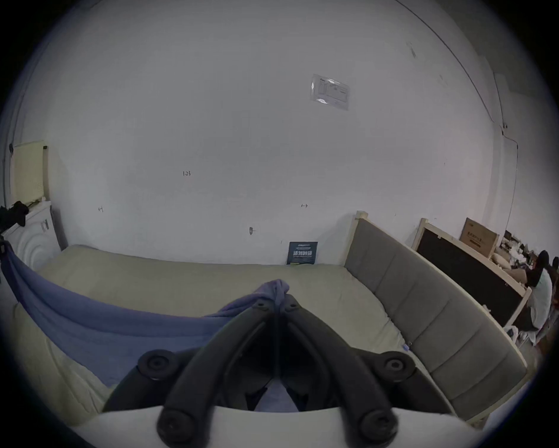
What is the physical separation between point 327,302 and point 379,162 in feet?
2.81

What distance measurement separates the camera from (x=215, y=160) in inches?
28.18

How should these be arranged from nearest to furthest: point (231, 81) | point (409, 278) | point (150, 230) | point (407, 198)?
1. point (409, 278)
2. point (231, 81)
3. point (150, 230)
4. point (407, 198)

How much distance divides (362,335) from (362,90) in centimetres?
120.9

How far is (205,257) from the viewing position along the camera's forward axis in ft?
2.88

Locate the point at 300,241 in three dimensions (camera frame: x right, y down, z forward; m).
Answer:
(0.122, 0.101, 0.963)

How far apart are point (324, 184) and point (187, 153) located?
2.347ft

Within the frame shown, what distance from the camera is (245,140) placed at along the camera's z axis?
71.2cm

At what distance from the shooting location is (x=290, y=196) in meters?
0.85

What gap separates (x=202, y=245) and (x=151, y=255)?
353mm

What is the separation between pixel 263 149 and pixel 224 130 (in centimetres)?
20.5

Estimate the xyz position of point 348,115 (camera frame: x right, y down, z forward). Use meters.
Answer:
(0.372, -0.587, 0.745)

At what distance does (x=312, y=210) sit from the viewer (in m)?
0.91

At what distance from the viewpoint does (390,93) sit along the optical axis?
71.4cm

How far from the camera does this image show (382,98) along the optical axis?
2.374 feet

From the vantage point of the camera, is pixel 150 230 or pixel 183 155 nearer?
pixel 183 155

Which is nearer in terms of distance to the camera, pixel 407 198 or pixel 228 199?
pixel 228 199

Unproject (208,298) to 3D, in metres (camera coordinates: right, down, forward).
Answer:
(-0.295, 0.308, 0.616)

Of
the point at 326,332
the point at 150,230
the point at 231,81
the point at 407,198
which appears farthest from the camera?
the point at 407,198

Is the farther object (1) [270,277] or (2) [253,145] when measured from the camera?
(1) [270,277]

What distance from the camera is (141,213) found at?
2.339 ft

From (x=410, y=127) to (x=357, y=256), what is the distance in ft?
3.28

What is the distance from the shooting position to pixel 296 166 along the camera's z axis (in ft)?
2.64
